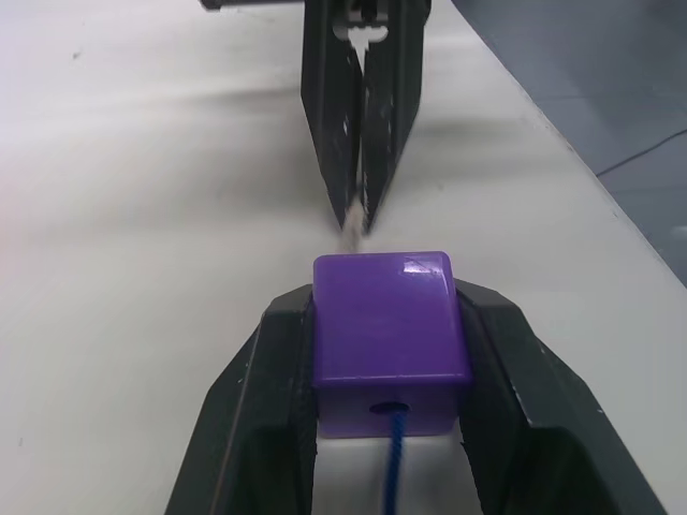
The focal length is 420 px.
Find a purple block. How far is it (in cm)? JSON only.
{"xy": [389, 323], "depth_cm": 7.8}
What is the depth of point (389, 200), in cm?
13.6
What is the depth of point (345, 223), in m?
0.12
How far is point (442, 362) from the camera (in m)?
0.07
